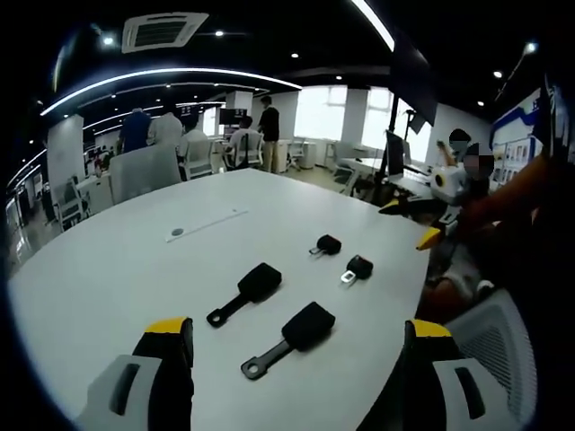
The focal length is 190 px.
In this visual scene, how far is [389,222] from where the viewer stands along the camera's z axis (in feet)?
2.123

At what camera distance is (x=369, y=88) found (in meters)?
3.331

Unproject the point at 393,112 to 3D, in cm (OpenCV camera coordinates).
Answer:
(50.7, -62.0, 76.4)

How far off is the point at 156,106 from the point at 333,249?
710.9 centimetres

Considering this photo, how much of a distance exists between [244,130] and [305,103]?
3.029 m

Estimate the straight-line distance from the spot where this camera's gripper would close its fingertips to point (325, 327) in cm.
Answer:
16.8

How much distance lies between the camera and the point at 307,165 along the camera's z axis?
4665 mm

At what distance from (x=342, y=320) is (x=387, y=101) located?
186.19 inches

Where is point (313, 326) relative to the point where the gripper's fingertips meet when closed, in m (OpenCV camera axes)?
(0.021, 0.081, 0.136)

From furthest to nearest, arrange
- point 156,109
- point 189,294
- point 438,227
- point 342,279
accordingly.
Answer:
point 156,109
point 342,279
point 189,294
point 438,227

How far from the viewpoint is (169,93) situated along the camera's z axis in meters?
3.752

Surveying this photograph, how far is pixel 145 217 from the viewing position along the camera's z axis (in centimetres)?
55.4

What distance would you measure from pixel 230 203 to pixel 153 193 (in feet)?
1.695

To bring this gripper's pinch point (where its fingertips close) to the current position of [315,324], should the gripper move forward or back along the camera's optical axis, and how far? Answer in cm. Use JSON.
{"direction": "forward", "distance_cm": 13.8}

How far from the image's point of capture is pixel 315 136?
4731 mm

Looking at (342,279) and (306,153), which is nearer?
(342,279)

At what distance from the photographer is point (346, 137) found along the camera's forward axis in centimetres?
419.7

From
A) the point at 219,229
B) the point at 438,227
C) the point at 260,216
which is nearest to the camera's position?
the point at 438,227

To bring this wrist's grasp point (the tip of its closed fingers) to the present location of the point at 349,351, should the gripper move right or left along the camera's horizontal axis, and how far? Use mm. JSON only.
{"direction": "right", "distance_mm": 78}

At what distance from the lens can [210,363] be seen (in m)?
0.204

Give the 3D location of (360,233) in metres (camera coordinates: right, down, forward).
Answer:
(0.194, 0.010, 0.554)

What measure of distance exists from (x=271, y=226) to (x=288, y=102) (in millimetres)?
5850

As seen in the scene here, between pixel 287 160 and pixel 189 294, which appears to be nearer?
pixel 189 294

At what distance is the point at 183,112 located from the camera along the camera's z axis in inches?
103.35

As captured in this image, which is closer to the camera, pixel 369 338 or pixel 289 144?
pixel 369 338

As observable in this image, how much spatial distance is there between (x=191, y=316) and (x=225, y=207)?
455 mm

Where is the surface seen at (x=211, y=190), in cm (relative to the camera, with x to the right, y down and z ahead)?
(-39.6, -18.5, 81.2)
